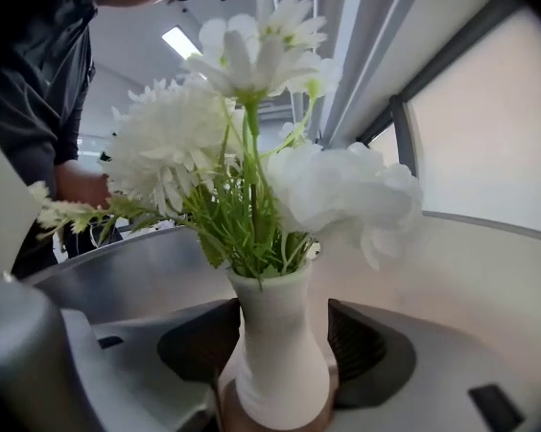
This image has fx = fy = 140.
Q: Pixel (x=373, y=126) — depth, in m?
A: Maybe 1.144 m.
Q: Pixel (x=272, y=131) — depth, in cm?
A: Its depth is about 275.2 cm.
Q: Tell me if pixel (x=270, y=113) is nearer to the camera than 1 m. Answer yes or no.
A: No
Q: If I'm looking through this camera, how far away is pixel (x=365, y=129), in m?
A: I'd say 1.321 m.
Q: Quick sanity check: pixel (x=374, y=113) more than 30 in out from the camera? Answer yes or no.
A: Yes
